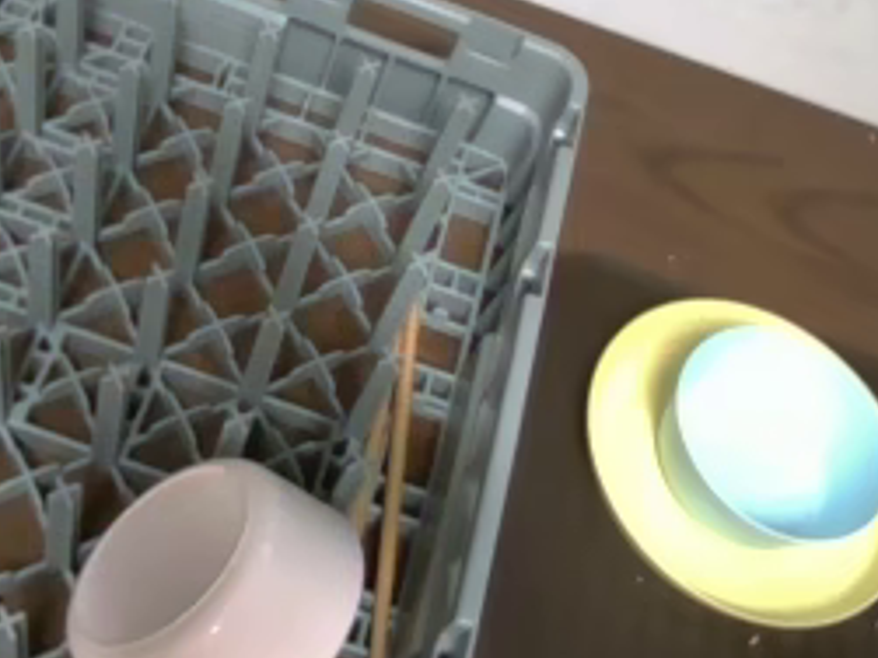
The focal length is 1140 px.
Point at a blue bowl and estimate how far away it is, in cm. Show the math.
Pixel: (774, 421)
Edges: (756, 531), (805, 338)
Apparent size = sqrt((805 - 756)^2 + (531 - 338)^2) = 199 px
True size: about 10.7 cm
Distance = focal length * true size / apparent size = 1140 * 10.7 / 199 = 61.3 cm
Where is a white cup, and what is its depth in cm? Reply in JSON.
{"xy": [215, 596], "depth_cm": 39.6}
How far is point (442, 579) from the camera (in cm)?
48.2
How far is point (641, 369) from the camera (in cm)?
62.0
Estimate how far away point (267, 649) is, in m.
0.398
